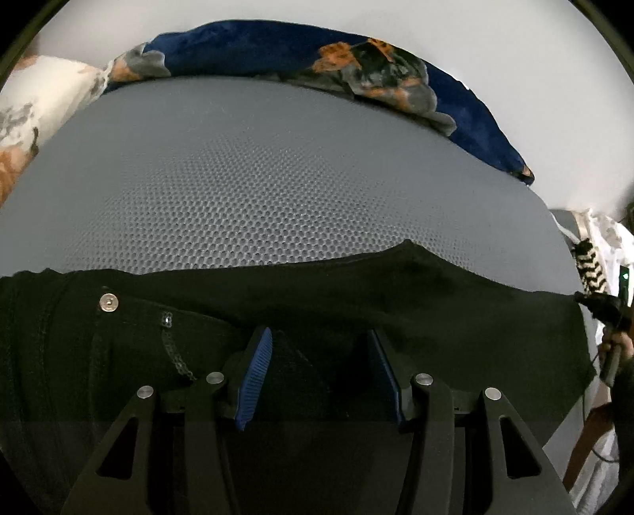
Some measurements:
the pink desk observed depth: not in the image
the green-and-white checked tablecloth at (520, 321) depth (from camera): not visible
